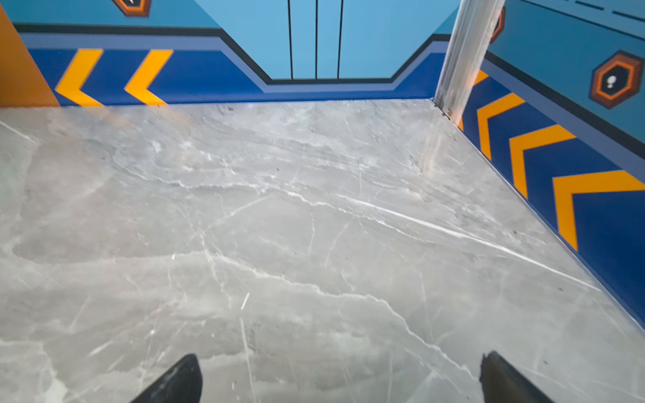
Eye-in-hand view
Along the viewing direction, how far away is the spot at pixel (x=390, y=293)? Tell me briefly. 20.7 cm, roughly.
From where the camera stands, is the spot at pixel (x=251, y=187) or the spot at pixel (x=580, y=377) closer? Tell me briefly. I'd say the spot at pixel (x=580, y=377).
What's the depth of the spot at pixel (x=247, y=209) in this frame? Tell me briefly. It's roughly 26.5 cm from the lens.
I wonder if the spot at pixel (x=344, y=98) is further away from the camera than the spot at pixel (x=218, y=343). Yes
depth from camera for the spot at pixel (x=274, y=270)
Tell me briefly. It's 21.9 cm away.
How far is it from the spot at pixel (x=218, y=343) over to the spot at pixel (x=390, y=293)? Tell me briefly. My estimate is 12.1 cm.
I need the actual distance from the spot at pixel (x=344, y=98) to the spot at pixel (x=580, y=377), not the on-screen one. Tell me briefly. 42.6 cm or so.
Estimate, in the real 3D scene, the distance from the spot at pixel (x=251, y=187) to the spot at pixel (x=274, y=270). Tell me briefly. 9.8 cm or so.
